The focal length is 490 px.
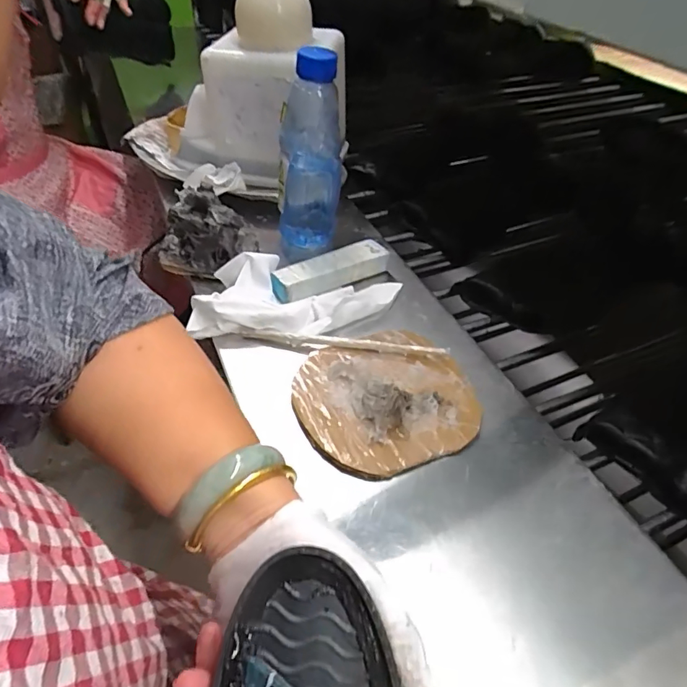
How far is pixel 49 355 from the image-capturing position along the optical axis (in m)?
0.232

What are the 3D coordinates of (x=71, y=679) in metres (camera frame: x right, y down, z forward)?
(-0.092, 0.114, 0.166)

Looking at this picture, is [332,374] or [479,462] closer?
[479,462]

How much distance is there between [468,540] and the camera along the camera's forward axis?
1.175ft

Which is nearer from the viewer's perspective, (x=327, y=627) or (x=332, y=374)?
(x=327, y=627)

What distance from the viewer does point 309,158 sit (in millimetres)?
558

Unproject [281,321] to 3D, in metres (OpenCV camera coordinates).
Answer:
(-0.060, -0.021, 0.478)

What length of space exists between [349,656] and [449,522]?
0.182m

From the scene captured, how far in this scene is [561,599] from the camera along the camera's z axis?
333 mm

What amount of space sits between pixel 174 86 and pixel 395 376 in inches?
38.33

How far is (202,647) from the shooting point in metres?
0.204

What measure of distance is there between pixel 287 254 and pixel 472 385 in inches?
11.36

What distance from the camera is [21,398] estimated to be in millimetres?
245

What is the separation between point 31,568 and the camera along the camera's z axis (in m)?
0.159

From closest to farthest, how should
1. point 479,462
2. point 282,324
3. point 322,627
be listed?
point 322,627 → point 479,462 → point 282,324

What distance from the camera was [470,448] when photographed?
397 millimetres

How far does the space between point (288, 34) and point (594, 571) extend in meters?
0.685

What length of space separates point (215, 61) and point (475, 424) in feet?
1.671

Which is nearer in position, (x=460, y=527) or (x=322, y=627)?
(x=322, y=627)

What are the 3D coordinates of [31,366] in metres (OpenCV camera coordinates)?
(-0.146, 0.011, 0.228)

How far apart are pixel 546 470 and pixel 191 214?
429mm

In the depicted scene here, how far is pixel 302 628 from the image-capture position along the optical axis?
202 millimetres

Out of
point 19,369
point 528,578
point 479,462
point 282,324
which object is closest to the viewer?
point 19,369
